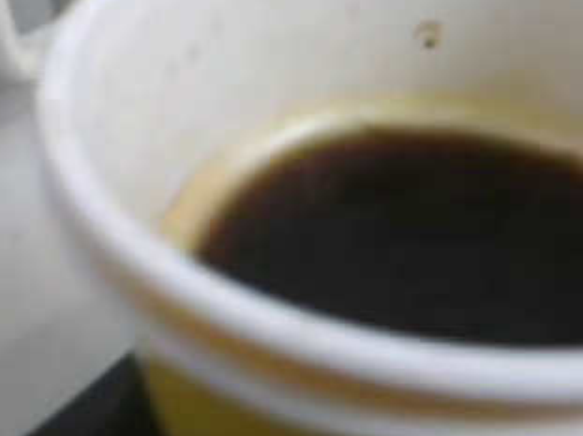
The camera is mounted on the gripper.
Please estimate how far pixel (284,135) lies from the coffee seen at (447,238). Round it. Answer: 2 centimeters.
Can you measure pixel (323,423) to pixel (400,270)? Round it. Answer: 4 centimeters.
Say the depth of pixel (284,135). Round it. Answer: 11 centimeters.
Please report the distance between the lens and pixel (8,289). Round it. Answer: 17 centimeters.
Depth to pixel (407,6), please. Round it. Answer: 10 centimeters.
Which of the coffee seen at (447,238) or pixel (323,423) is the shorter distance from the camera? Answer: Pixel (323,423).
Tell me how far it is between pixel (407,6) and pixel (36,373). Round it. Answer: 9 centimeters.
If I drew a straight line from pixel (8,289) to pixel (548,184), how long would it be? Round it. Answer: 11 centimeters.
